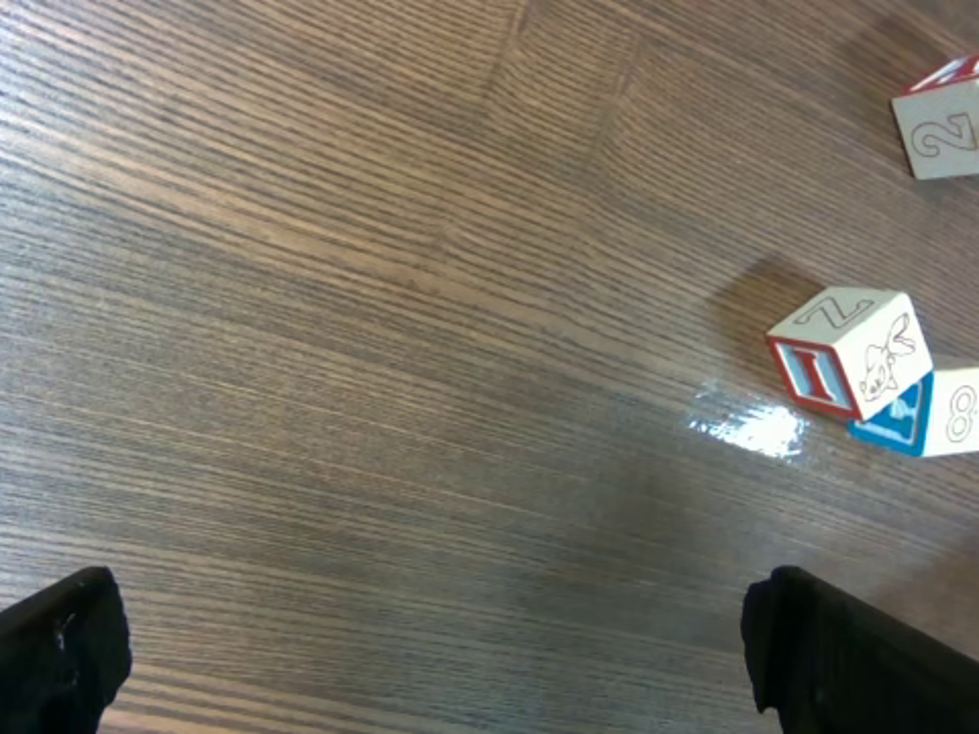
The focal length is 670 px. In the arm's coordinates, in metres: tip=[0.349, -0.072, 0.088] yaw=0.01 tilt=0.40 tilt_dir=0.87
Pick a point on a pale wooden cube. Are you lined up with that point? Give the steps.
Pale wooden cube: pixel (849, 349)
Going straight down, the gripper lands at: (351, 433)
Offset right in the picture ≈ 0.145 m
Offset up in the picture ≈ 0.025 m
Picture right, in the arm's axes = (cos(yaw), sin(yaw)) = (cos(0.01), sin(0.01)) = (1.000, 0.010)
Picture up, in the arm's axes = (-sin(yaw), cos(yaw)) = (-0.010, 1.000)
Move = offset right × picture right + offset up × picture up = 0.145 × (1.000, 0.010) + 0.025 × (-0.010, 1.000) = (0.145, 0.026) m
Goal = tip + move = (0.349, -0.072) + (0.145, 0.026) = (0.494, -0.046) m
Distance to move = √(0.145² + 0.026²) = 0.147 m
Lined up (within 0.02 m)? 0.147 ≥ 0.02, so no
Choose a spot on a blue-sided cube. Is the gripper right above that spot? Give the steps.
Blue-sided cube: pixel (896, 429)
Going straight down, the gripper lands at: (351, 433)
Offset right in the picture ≈ 0.177 m
Offset up in the picture ≈ -0.004 m
Picture right, in the arm's axes = (cos(yaw), sin(yaw)) = (cos(0.01), sin(0.01)) = (1.000, 0.010)
Picture up, in the arm's axes = (-sin(yaw), cos(yaw)) = (-0.010, 1.000)
Move = offset right × picture right + offset up × picture up = 0.177 × (1.000, 0.010) + (-0.004) × (-0.010, 1.000) = (0.177, -0.002) m
Goal = tip + move = (0.349, -0.072) + (0.177, -0.002) = (0.526, -0.074) m
Distance to move = √(0.177² + (-0.002)²) = 0.177 m
Lined up (within 0.02 m)? 0.177 ≥ 0.02, so no
